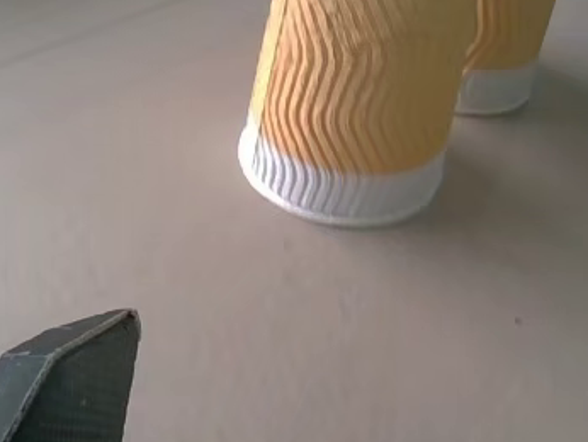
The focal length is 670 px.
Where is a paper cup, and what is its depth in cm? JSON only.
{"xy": [369, 28], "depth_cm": 17.5}
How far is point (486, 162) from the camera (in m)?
0.249
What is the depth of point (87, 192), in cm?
20.8
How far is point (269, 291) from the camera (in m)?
0.192
